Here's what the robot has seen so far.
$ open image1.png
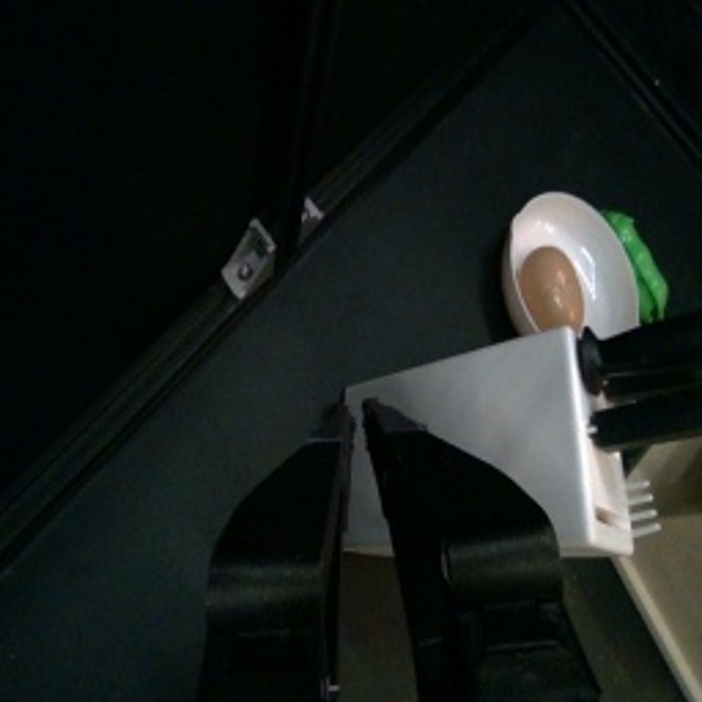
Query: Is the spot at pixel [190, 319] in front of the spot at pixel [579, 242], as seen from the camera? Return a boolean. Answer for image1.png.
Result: True
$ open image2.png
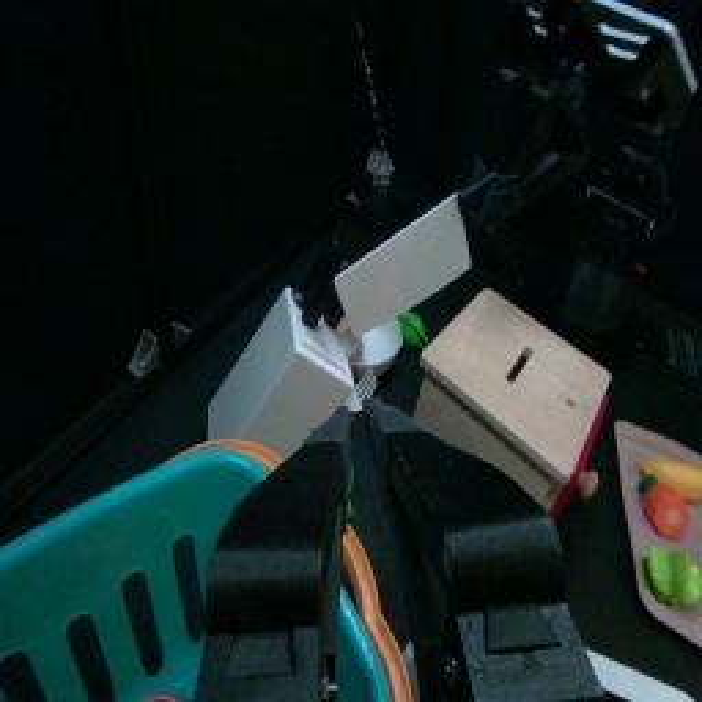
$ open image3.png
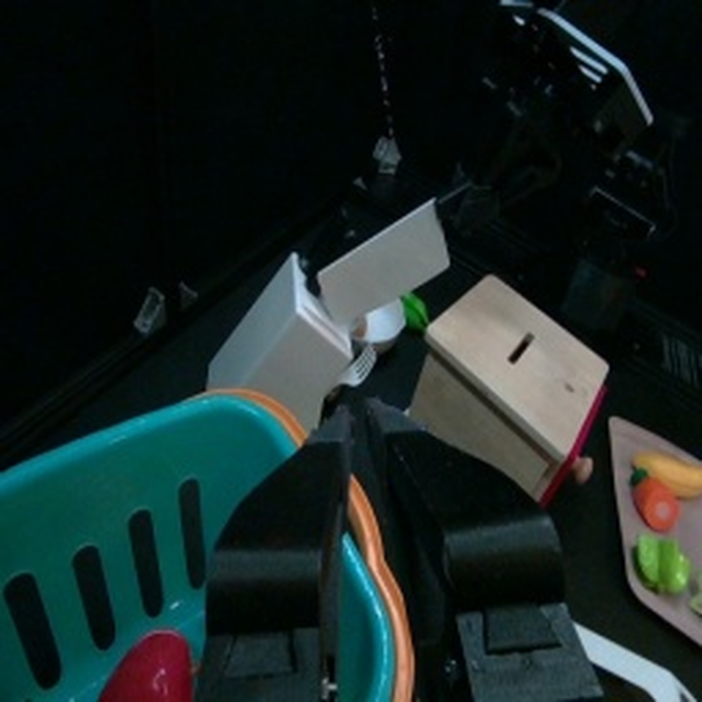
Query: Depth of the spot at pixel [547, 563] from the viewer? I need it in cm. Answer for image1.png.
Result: 7.1 centimeters.
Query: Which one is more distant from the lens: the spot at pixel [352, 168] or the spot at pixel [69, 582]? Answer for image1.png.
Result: The spot at pixel [352, 168].
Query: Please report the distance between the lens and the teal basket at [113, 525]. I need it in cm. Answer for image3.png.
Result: 27.6 centimeters.
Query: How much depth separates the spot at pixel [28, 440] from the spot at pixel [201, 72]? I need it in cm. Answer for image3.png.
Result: 7.9 centimeters.
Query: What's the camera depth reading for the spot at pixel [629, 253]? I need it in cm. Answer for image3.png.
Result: 81.0 centimeters.
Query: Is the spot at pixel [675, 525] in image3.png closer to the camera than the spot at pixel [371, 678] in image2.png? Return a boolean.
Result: False
